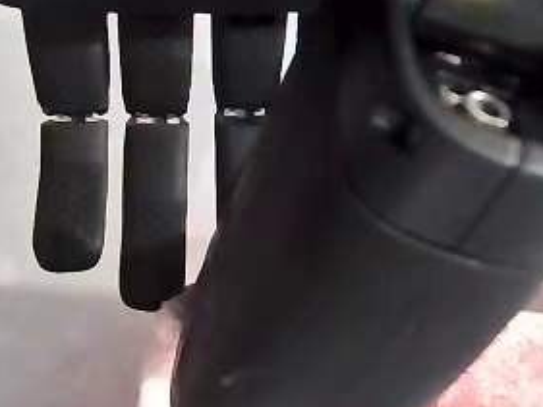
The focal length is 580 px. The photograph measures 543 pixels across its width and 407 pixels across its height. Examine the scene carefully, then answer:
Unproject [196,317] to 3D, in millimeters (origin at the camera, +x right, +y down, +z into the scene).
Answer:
(-11, 16, 80)

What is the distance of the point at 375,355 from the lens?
0.063 metres

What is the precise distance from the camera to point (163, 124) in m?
0.141

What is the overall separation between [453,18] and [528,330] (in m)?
0.162

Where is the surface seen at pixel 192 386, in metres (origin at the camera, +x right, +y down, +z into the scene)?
(-0.011, 0.026, 0.081)

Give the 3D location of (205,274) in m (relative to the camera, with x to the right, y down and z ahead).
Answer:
(-0.009, 0.010, 0.078)

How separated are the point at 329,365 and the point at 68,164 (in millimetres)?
90

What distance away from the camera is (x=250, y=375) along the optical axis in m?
0.072

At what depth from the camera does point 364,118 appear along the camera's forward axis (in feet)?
0.169

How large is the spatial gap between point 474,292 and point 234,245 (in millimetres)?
26

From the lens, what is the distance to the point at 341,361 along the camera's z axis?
0.213 ft

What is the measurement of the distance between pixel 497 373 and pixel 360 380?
143mm

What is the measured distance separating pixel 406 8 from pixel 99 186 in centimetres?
10.3

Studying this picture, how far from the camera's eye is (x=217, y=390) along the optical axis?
0.252 feet

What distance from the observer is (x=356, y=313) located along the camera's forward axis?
0.198 feet

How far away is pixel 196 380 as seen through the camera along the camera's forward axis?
81 mm

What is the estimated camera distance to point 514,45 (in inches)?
2.04
